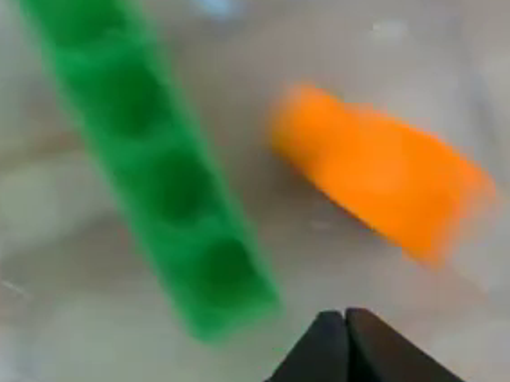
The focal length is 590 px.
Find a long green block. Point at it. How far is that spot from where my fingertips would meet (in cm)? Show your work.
Where the fingertips would meet: pixel (345, 333), depth ≈ 11.0 cm
Long green block: pixel (89, 26), depth ≈ 18.0 cm
Forward = object depth - fingertip depth = 18.0 - 11.0 = 7.0 cm
Right of the fingertips ≈ -7.3 cm
Down from the fingertips ≈ -8.2 cm
Total distance = √(forward² + right² + down²) = √(7.0² + (-7.3)² + (-8.2)²) = 13.0 cm
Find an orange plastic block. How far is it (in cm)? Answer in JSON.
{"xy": [384, 168], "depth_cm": 17.8}
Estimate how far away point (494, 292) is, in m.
0.237
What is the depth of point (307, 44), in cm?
21.8
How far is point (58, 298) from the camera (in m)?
0.225
